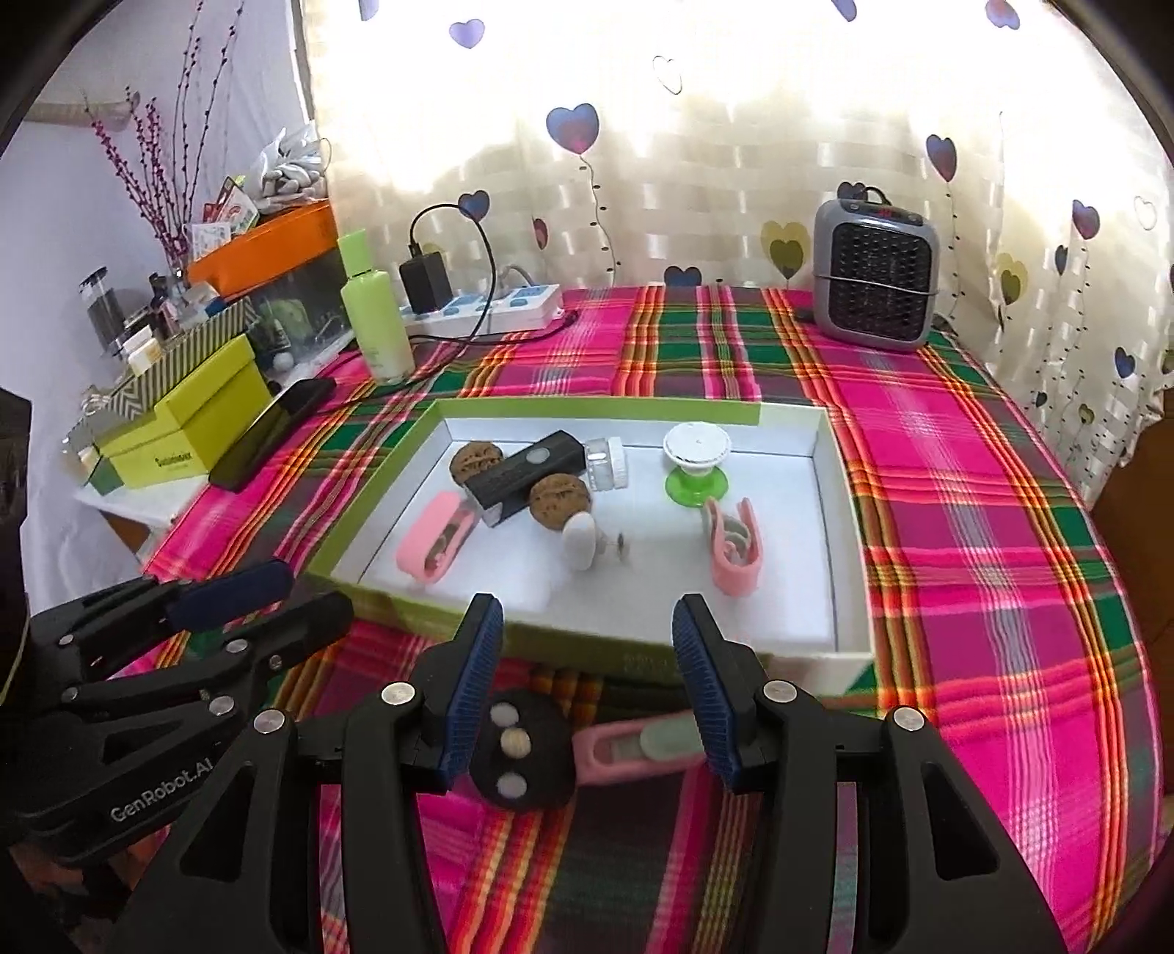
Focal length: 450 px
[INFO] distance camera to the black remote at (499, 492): 22.5 centimeters.
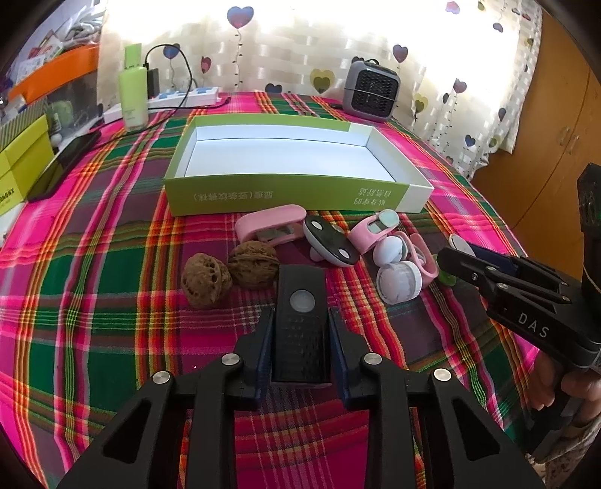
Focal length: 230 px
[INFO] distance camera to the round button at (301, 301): 11.5 centimeters.
